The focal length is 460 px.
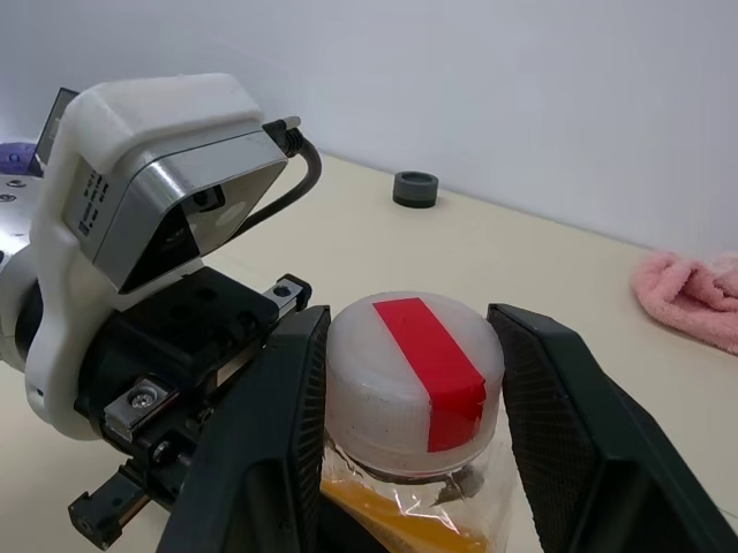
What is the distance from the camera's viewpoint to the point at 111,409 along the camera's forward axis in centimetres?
11.9

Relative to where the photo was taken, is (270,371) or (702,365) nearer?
(270,371)

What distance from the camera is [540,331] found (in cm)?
8.1

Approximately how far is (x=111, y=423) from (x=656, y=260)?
1.651 feet

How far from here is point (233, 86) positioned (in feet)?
0.359

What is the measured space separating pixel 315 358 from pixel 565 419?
42mm

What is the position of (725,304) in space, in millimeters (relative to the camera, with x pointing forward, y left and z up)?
(419, -339, -26)

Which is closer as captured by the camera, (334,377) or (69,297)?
(334,377)

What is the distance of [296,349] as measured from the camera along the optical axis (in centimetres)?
7.8

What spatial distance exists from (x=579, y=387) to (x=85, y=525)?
0.138 m

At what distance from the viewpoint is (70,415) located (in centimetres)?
14.0

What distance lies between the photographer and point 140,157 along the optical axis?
0.088 metres

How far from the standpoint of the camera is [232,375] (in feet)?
0.450

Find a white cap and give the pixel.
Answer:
(408, 386)

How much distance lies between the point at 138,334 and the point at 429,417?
9.0 centimetres

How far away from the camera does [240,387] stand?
0.068 meters

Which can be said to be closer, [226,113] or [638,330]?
[226,113]

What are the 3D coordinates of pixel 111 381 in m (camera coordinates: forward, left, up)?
(0.133, 0.074, -0.031)
